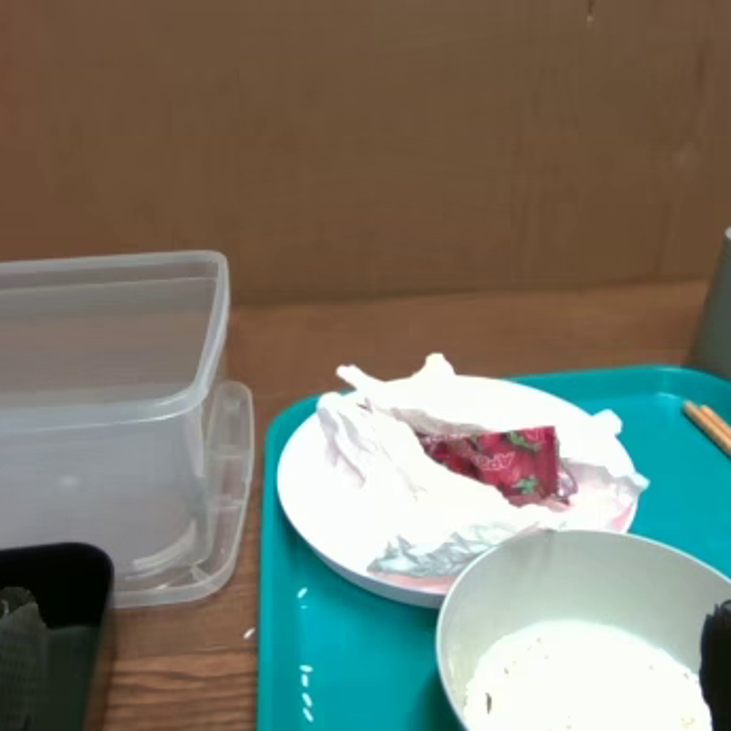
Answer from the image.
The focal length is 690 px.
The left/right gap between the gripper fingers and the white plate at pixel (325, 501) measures 3 centimeters left.
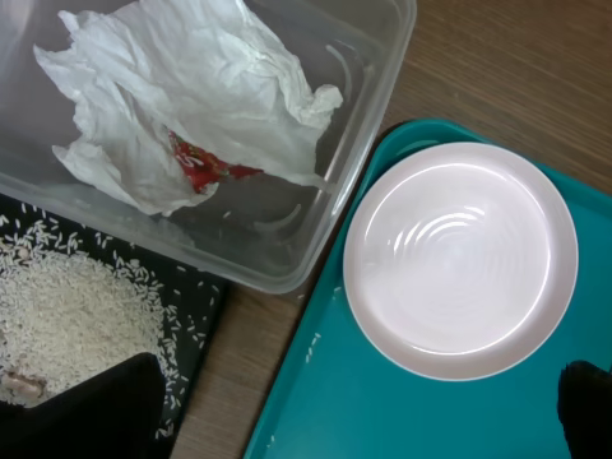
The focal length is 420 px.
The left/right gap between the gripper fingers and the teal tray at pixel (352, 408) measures 1 centimeter left.
